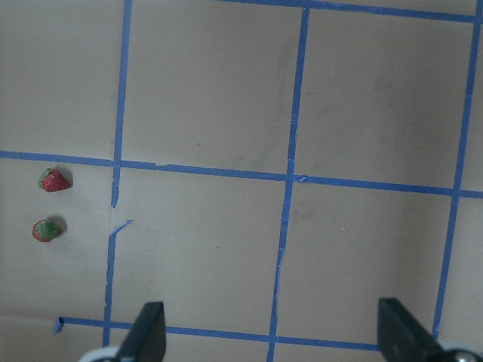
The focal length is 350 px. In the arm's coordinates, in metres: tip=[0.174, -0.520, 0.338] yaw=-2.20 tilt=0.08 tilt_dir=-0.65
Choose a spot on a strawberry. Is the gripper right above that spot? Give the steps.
Strawberry: at (53, 181)
Where the gripper would land: (253, 218)
Offset right in the image ≈ -0.267 m
Offset up in the image ≈ 0.059 m
Image right, in the arm's axes = (cos(yaw), sin(yaw)) = (cos(-2.20), sin(-2.20)) = (-0.589, -0.808)
Image up, in the arm's axes = (-sin(yaw), cos(yaw)) = (0.808, -0.589)
Move = offset right × image right + offset up × image up = -0.267 × (-0.589, -0.808) + 0.059 × (0.808, -0.589) = (0.205, 0.181) m
Target = tip + move = (0.174, -0.520) + (0.205, 0.181) = (0.379, -0.339) m
Distance to move = √(0.205² + 0.181²) = 0.273 m
Lined up (within 0.02 m)? 0.273 ≥ 0.02, so no
